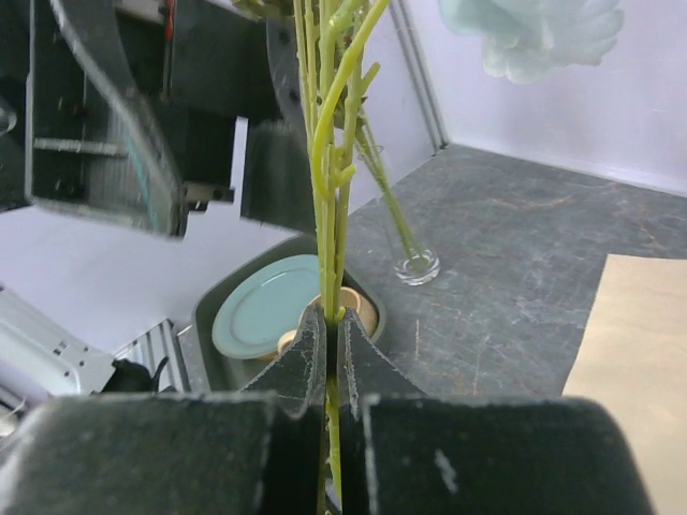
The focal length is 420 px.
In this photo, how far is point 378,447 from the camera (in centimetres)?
3.2

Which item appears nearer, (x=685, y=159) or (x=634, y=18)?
(x=634, y=18)

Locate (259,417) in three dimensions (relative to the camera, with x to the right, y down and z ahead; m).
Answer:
(-0.007, 0.013, 0.033)

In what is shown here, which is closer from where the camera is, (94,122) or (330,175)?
(330,175)

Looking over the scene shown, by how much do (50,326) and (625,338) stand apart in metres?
0.638

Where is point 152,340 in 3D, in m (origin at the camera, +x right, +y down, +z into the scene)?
(-0.373, 0.162, 0.823)

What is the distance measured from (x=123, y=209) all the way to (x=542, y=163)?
2.461ft

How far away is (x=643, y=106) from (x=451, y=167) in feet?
1.151

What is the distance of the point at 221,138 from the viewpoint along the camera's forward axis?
219 millimetres

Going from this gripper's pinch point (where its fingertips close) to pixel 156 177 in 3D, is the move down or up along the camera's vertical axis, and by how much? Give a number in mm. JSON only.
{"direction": "up", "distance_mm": 46}

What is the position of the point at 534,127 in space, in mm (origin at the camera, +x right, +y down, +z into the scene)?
(341, -233, 738)

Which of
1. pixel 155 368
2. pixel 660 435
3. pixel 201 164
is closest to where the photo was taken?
pixel 201 164

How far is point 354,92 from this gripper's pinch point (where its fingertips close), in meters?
0.076

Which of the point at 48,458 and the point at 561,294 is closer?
the point at 48,458

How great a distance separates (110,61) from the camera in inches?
5.50

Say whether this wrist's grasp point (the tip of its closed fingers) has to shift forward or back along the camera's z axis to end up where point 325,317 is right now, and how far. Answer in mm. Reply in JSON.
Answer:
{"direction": "back", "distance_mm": 19}

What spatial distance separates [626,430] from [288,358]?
40.8 centimetres

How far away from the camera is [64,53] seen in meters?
0.153

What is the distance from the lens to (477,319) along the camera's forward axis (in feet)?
1.776

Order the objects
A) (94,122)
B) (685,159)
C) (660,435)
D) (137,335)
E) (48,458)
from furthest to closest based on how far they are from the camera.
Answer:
(137,335) > (685,159) > (660,435) > (94,122) > (48,458)

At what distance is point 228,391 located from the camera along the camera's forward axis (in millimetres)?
585

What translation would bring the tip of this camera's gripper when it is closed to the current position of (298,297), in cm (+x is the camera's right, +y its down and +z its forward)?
(-6.7, 4.2, 52.3)

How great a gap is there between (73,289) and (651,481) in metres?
0.862

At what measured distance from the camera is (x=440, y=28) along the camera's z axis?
2.587 ft

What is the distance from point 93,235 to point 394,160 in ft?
2.092

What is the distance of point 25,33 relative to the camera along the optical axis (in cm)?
20.7

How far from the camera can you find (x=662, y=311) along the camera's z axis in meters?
0.444
